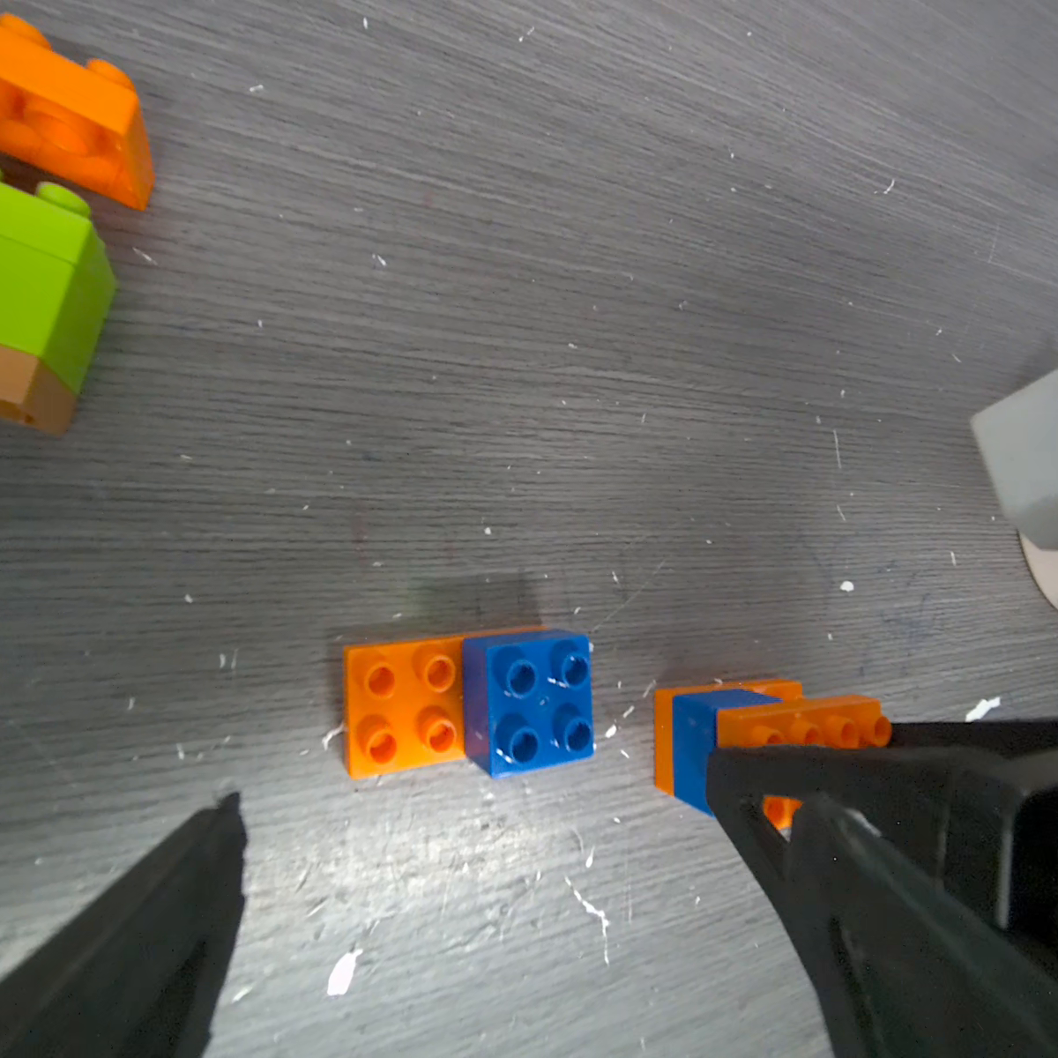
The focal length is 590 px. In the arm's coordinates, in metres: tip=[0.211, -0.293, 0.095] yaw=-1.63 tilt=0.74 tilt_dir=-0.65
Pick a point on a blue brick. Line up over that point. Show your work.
Blue brick: at (524, 670)
Going straight down, the gripper lands at: (387, 748)
Error right in the image ≈ 0.031 m
Error up in the image ≈ 0.019 m
Image right, in the arm's axes = (cos(yaw), sin(yaw)) = (cos(-1.63), sin(-1.63)) = (-0.059, -0.998)
Image up, in the arm's axes = (-sin(yaw), cos(yaw)) = (0.998, -0.059)
Move = error right × image right + error up × image up = 0.031 × (-0.059, -0.998) + 0.019 × (0.998, -0.059) = (0.017, -0.032) m
New position = tip + move = (0.211, -0.293) + (0.017, -0.032) = (0.228, -0.325) m
Length of the move = √(0.017² + (-0.032)²) = 0.036 m
Already lined up (within 0.02 m)? 0.036 ≥ 0.02, so no
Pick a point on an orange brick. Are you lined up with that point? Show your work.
Orange brick: at (665, 707)
Going straight down, the gripper lands at: (387, 748)
Error right in the image ≈ 0.099 m
Error up in the image ≈ 0.001 m
Image right, in the arm's axes = (cos(yaw), sin(yaw)) = (cos(-1.63), sin(-1.63)) = (-0.059, -0.998)
Image up, in the arm's axes = (-sin(yaw), cos(yaw)) = (0.998, -0.059)
Move = error right × image right + error up × image up = 0.099 × (-0.059, -0.998) + 0.001 × (0.998, -0.059) = (-0.005, -0.099) m
New position = tip + move = (0.211, -0.293) + (-0.005, -0.099) = (0.206, -0.392) m
Length of the move = √((-0.005)² + (-0.099)²) = 0.099 m
Lined up (within 0.02 m)? 0.099 ≥ 0.02, so no
